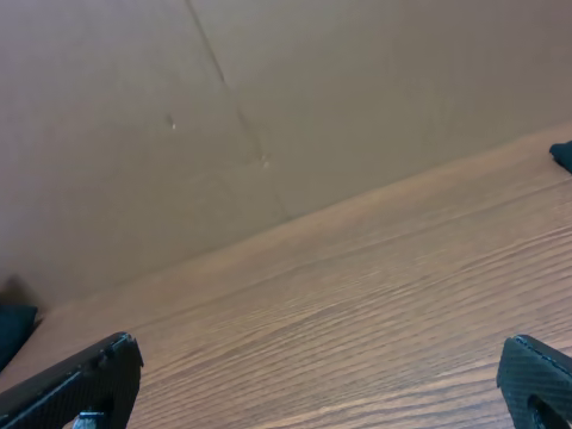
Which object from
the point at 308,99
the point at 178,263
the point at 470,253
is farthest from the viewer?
the point at 178,263

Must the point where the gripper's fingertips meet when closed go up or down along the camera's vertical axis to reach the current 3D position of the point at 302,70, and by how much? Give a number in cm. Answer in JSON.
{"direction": "up", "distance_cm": 23.8}

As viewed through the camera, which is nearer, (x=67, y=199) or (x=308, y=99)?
(x=308, y=99)

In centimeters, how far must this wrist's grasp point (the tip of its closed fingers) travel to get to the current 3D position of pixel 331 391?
24.6

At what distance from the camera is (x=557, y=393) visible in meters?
0.07

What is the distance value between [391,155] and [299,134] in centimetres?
14.5

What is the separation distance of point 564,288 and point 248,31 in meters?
0.48

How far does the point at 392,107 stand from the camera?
1.829 feet

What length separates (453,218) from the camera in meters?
0.45

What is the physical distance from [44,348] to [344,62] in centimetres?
62.4

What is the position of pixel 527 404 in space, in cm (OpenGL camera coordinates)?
(5.3, -4.2, -8.0)

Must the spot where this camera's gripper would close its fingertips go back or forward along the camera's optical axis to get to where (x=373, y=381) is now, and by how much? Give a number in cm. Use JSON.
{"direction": "forward", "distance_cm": 20.7}

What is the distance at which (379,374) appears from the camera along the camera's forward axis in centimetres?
30.5

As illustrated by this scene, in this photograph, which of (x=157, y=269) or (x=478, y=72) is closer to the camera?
(x=478, y=72)

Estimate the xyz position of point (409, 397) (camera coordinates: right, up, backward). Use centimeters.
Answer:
(9.1, -13.4, -27.5)

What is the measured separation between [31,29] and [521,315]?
679mm

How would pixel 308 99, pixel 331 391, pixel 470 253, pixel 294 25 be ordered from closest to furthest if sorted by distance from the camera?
1. pixel 331 391
2. pixel 470 253
3. pixel 294 25
4. pixel 308 99

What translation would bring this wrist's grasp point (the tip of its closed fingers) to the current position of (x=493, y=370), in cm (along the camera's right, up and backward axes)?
(14.0, -7.7, -16.8)

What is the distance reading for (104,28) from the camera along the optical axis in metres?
0.54

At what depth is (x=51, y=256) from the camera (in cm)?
71.4

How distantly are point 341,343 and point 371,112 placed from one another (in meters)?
0.35

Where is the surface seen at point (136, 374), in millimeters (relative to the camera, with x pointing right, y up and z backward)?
(-36, -39, -98)

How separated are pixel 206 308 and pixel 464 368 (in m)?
0.34

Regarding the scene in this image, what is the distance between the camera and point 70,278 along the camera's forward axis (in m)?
0.73

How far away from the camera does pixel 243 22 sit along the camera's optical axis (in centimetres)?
52.7

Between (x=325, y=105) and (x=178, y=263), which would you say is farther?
(x=178, y=263)

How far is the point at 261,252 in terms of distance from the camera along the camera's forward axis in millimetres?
593
